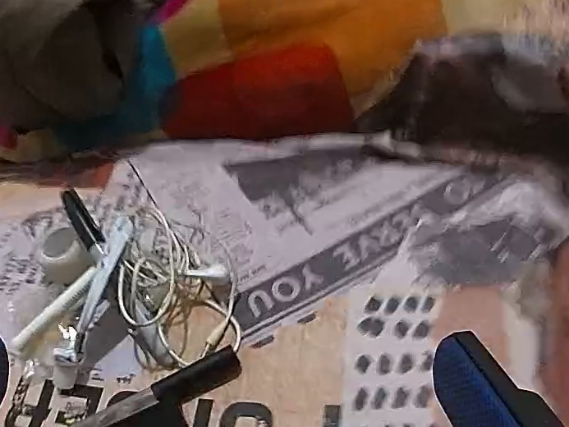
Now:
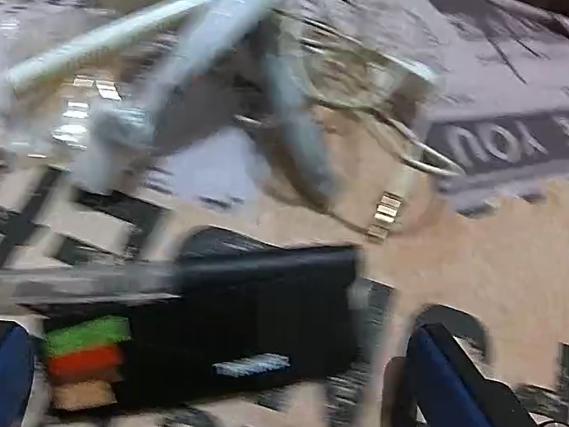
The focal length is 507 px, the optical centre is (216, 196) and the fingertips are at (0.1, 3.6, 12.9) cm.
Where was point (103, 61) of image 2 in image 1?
[60, 316]
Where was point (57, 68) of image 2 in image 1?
[35, 332]
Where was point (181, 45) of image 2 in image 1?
[83, 308]
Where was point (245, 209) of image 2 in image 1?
[136, 378]
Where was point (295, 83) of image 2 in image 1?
[139, 312]
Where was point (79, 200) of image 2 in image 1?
[62, 393]
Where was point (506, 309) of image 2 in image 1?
[283, 395]
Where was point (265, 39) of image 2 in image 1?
[124, 290]
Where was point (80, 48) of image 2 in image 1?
[44, 317]
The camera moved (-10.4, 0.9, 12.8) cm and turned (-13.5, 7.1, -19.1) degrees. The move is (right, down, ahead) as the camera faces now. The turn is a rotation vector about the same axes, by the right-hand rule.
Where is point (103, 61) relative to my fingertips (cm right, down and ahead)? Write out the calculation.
Same point in image 1: (60, 316)
Lens distortion: too large to triangulate
Depth ≈ 15.1 cm
Right of the camera ≈ -3.5 cm
Down from the camera ≈ -4.2 cm
From the fingertips = (right, down, depth) - fingertips = (-3.5, -4.2, 15.1) - (0.1, 3.6, 12.9) = (-3.6, -7.8, 2.2) cm
Between the fingers? no
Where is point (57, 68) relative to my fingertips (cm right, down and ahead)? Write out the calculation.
Same point in image 1: (35, 332)
Lens distortion: too large to triangulate
Depth ≈ 14.4 cm
Right of the camera ≈ -4.8 cm
Down from the camera ≈ -3.8 cm
From the fingertips = (right, down, depth) - fingertips = (-4.8, -3.8, 14.4) - (0.1, 3.6, 12.9) = (-4.9, -7.4, 1.5) cm
Between the fingers? no
